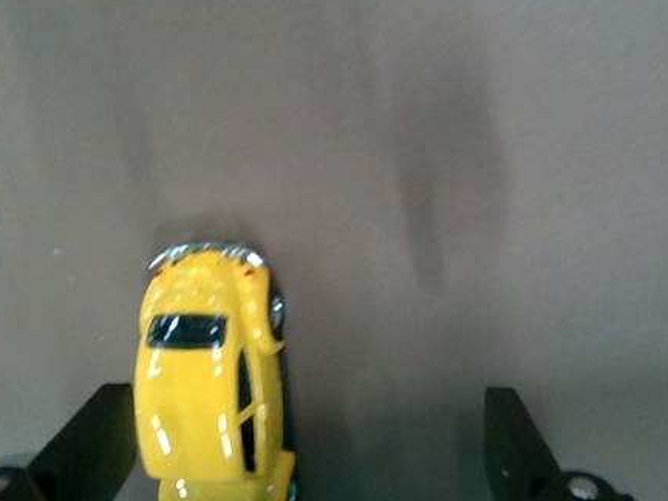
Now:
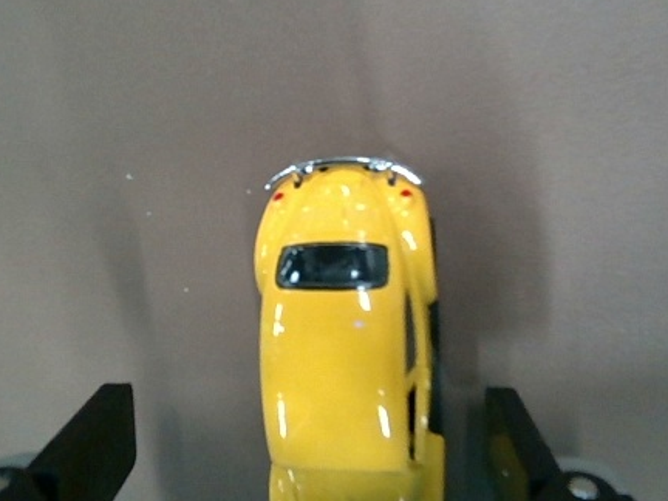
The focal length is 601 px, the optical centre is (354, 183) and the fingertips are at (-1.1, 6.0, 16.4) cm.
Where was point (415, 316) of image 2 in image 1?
[250, 365]
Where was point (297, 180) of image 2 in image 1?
[174, 260]
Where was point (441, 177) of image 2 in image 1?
[289, 255]
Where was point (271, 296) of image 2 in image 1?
[144, 352]
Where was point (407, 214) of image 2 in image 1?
[250, 288]
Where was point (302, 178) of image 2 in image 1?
[178, 259]
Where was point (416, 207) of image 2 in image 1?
[257, 283]
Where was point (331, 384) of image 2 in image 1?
[186, 418]
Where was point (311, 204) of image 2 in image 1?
[178, 282]
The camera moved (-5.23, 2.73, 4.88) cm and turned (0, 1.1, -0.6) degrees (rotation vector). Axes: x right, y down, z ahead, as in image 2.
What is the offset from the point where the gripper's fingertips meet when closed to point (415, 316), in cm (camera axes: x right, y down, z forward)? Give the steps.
Match in image 1: (250, 365)
Lens distortion: small
Corrected for the turn = (250, 365) rotated by (0, -1.1, 0.6) degrees = (236, 364)
Disparity in x = 236 - 415 = -179 px
Pixels from centre = 236 - 354 = -118 px
Depth = (focal length * move right - pixels from centre * move ahead) / disparity = (601 * (-5.23) - (-118) * 4.88) / (-179) = (-3143.23 - (-575.84)) / (-179) = -2567.39 / (-179) = 14.3 cm
Right of the camera = (x - centre x) * depth / focal length = (415 - 354) * 14.3 / 601 = 1.5 cm
Down from the camera = (y - centre y) * depth / focal length = (316 - 183) * 14.3 / 601 = 3.2 cm
Offset = (right, down, depth) - fingertips = (1.5, 3.2, 14.3) - (-1.1, 6.0, 16.4) = (2.6, -2.8, -2.1) cm
Would the fingertips close on that exact spot? no
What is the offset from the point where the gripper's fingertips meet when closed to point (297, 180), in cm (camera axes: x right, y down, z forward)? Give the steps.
Match in image 1: (174, 260)
Lens distortion: small
Corrected for the turn = (174, 260) rotated by (0, -1.1, 0.6) degrees = (161, 258)
Disparity in x = 161 - 297 = -136 px
Pixels from centre = 161 - 354 = -193 px
Depth = (focal length * move right - pixels from centre * move ahead) / disparity = (601 * (-5.23) - (-193) * 4.88) / (-136) = (-3143.23 - (-941.84)) / (-136) = -2201.39 / (-136) = 16.2 cm
Right of the camera = (x - centre x) * depth / focal length = (297 - 354) * 16.2 / 601 = -1.5 cm
Down from the camera = (y - centre y) * depth / focal length = (180 - 183) * 16.2 / 601 = -0.1 cm
Offset = (right, down, depth) - fingertips = (-1.5, -0.1, 16.2) - (-1.1, 6.0, 16.4) = (-0.4, -6.1, -0.2) cm
Would the fingertips close on that exact spot? no
